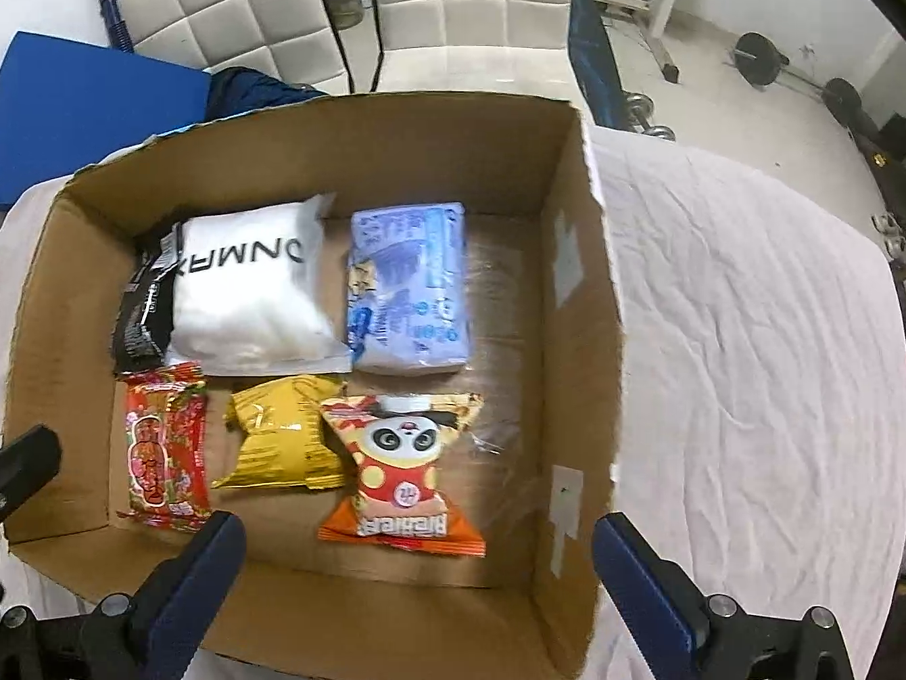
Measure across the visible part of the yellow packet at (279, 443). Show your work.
Real span ≈ 5.8 cm
Edges: (278, 486), (281, 378)
Span in pixels = √((281 - 278)² + (486 - 378)²) = 108 px
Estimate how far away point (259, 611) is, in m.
0.17
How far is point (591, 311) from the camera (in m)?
0.16
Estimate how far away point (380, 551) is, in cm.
23.3
